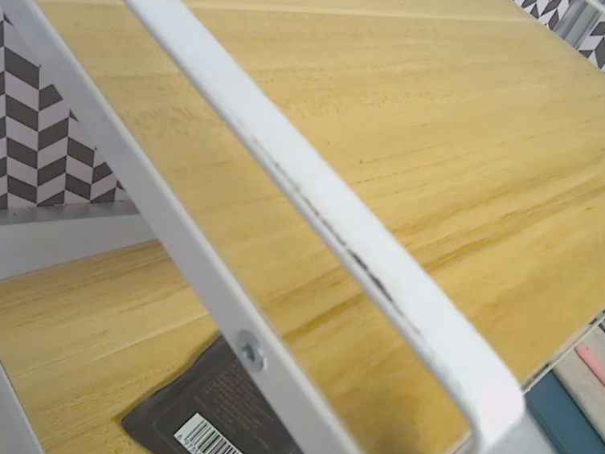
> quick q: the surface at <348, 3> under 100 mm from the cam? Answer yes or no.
No.
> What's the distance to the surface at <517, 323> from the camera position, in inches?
5.7 in from the camera.
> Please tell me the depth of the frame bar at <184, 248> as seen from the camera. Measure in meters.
The camera is 0.112 m from the frame bar at <184, 248>.
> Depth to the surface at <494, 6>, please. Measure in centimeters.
It's about 32.8 cm away.
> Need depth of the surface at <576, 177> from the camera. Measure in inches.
It's 8.3 in away.
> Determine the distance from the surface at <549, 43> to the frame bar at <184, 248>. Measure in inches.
I'd say 11.5 in.
